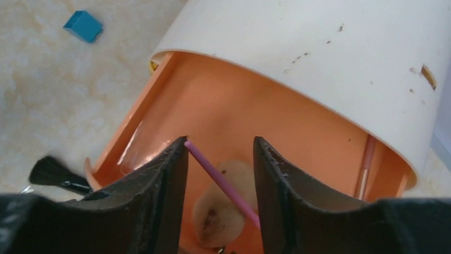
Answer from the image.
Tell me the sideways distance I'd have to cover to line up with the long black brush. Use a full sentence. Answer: Measured left/right from the fingertips, the long black brush sits 209 mm to the left.
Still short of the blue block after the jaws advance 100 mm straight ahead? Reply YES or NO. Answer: YES.
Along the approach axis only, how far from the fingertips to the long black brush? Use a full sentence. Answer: The fingertips would draw level with the long black brush after a forward move of 66 mm.
